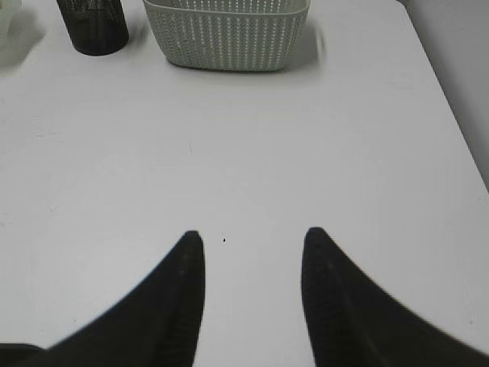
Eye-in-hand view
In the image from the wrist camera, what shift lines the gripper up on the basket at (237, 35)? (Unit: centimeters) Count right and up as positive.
-1.4, +3.3
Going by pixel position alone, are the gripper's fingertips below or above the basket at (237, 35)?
Below.
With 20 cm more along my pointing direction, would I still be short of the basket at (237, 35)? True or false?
True.
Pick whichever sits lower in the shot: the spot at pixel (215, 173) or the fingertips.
The fingertips.
